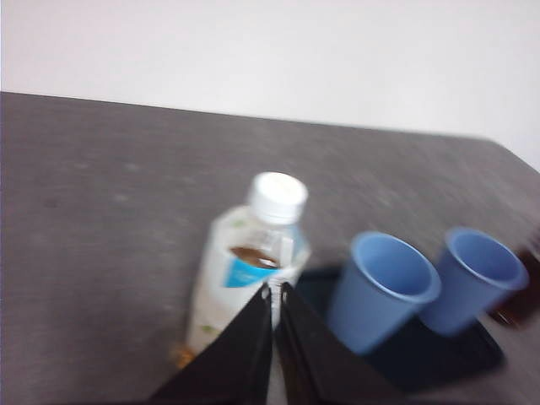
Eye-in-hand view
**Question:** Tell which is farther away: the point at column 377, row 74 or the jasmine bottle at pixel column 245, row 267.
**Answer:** the point at column 377, row 74

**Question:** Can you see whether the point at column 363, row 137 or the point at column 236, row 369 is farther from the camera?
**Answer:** the point at column 363, row 137

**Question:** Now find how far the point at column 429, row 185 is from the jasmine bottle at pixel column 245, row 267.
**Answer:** ~0.629 m

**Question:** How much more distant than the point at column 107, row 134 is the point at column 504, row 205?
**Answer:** ~0.178 m

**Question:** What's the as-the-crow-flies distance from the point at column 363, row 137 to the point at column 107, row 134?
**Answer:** ~0.526 m

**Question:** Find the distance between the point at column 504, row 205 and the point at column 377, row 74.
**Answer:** ~0.372 m

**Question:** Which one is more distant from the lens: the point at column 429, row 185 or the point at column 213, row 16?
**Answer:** the point at column 429, row 185

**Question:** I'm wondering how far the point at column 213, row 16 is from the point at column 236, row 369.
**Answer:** ~0.659 m

